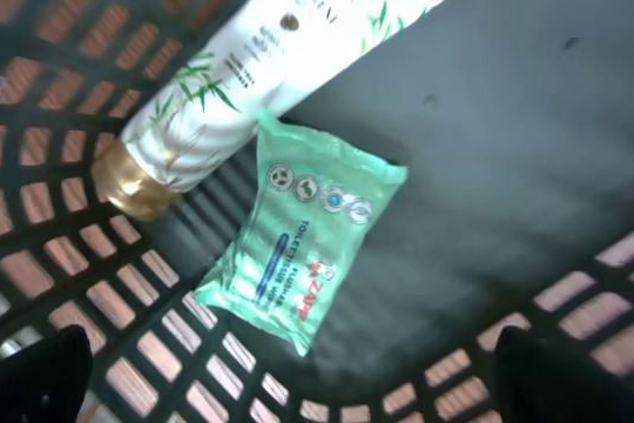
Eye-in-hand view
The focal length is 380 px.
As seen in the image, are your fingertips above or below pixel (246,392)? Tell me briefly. The fingertips appear above pixel (246,392) in the image.
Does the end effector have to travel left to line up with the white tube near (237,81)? Yes
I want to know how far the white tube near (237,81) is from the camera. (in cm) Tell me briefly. Roughly 18.5 cm.
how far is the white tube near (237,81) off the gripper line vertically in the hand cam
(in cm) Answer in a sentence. Go 4.8 cm up.
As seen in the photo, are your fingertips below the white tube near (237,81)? Yes.
